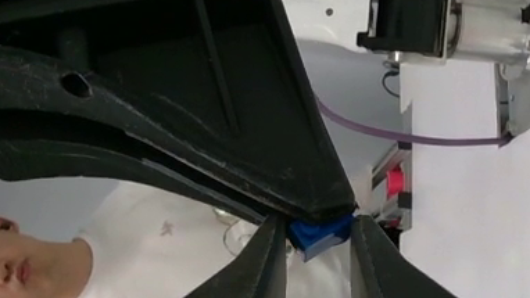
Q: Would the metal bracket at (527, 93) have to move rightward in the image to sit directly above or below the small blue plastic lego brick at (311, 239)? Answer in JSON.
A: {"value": "no"}
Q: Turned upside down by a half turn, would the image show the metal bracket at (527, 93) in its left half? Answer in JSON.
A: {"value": "yes"}
